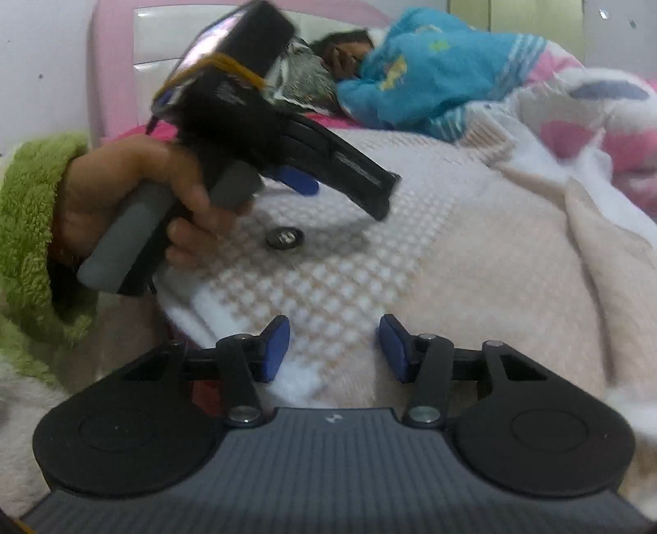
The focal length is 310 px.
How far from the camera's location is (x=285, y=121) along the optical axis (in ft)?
0.45

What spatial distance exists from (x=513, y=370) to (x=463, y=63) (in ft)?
2.38

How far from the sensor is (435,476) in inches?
1.65

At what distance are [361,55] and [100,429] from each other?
3.229 feet

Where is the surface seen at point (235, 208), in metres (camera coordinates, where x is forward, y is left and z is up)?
(0.177, 0.061, 0.037)

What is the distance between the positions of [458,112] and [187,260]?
2.036ft

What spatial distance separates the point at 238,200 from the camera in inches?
6.80

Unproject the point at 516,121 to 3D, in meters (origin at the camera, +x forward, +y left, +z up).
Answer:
(0.438, -0.326, 0.267)

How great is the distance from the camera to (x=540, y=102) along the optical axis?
0.39 m

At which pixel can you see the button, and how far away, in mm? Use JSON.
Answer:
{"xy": [284, 237], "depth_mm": 197}

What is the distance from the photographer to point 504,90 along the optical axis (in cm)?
54.9

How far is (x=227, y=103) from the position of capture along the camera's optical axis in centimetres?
12.0

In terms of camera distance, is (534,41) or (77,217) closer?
(77,217)

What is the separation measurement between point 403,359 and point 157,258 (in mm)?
139

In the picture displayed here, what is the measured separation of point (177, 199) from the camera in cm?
14.9

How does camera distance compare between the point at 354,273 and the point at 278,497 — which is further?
the point at 354,273

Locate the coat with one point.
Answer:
(472, 255)

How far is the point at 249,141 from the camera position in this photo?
137 millimetres

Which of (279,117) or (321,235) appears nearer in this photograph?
(279,117)
